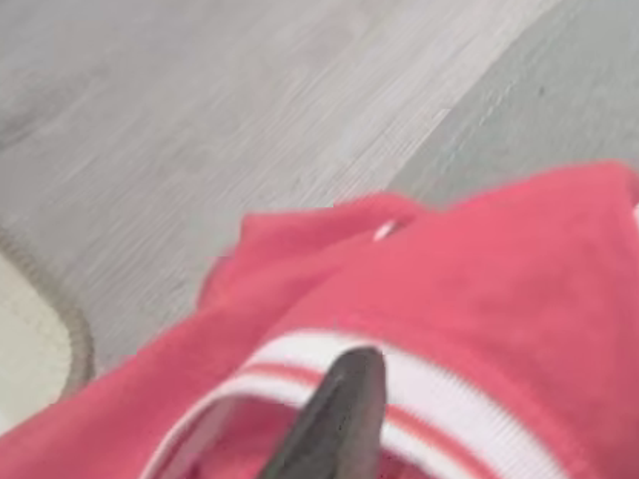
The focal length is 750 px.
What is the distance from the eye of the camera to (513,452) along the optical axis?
0.125 meters

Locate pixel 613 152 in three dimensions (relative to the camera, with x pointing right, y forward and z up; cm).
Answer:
(8.7, 21.7, 2.7)

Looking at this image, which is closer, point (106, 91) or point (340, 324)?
point (340, 324)

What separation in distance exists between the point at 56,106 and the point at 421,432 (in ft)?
2.526

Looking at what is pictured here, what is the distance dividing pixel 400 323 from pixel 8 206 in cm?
67.7

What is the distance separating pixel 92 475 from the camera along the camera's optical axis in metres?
0.183

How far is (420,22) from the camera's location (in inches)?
32.81

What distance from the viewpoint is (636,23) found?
25.7 centimetres

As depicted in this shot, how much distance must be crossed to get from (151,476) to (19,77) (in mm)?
780

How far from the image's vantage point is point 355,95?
0.789 m

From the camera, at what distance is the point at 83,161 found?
79.0cm

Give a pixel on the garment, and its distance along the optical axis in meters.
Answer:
[530, 330], 0.136 meters

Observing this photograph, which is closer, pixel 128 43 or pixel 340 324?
pixel 340 324

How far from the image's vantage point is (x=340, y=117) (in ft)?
2.542

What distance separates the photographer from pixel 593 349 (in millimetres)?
128

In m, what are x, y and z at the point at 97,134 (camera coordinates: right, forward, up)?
(-0.202, 0.805, 0.098)

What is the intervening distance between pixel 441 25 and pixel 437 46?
0.033m
